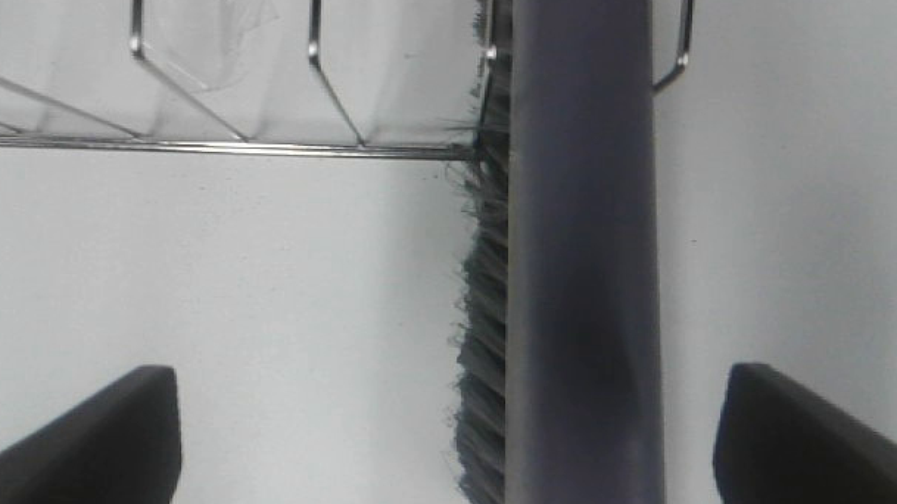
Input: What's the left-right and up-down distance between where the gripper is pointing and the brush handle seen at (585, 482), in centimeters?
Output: Jog 2.7 centimeters right and 2.7 centimeters down.
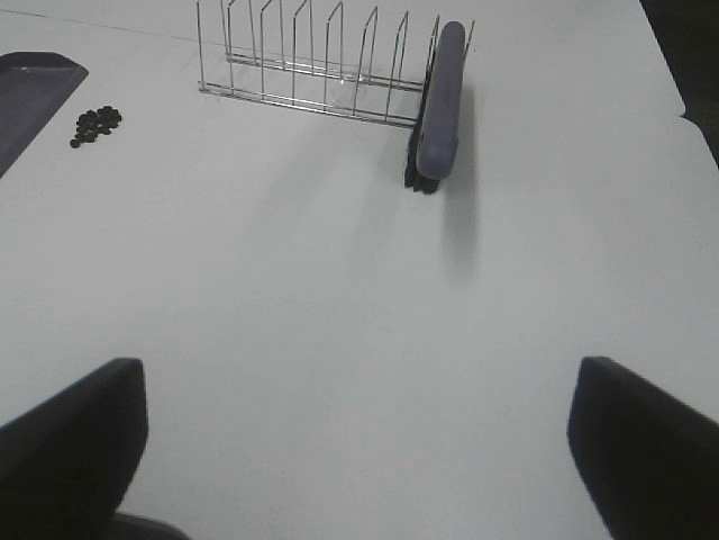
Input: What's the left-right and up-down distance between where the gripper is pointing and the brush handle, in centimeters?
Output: Jog 6.5 centimeters right and 1.5 centimeters up.
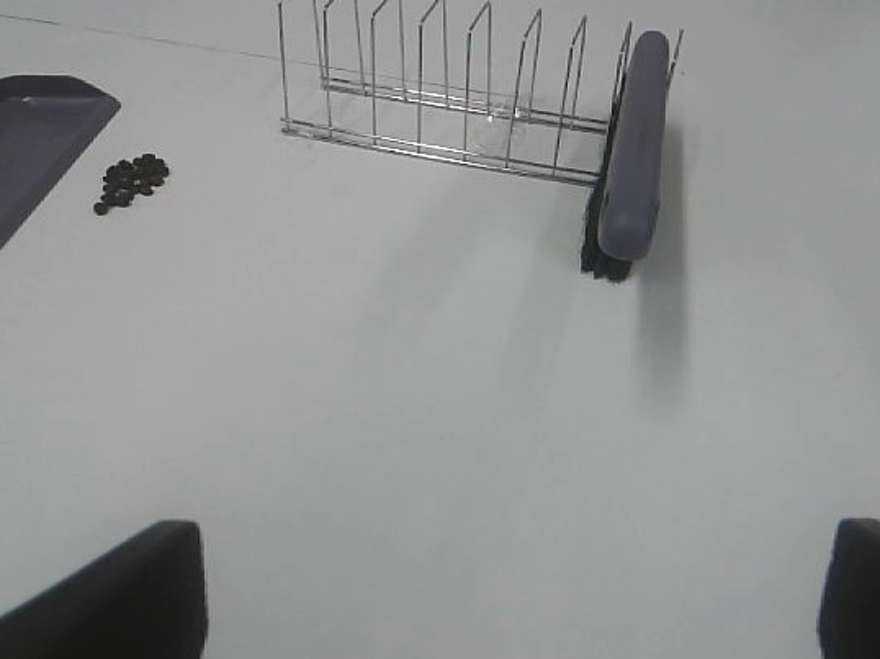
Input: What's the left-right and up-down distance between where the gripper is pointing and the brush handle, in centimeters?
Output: Jog 6.5 centimeters right and 1.5 centimeters up.
